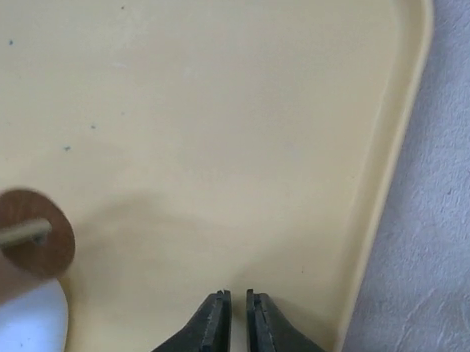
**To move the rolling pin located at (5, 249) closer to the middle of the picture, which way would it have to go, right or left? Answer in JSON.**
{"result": "right"}

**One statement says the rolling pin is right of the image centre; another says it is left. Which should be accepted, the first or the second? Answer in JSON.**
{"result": "the second"}

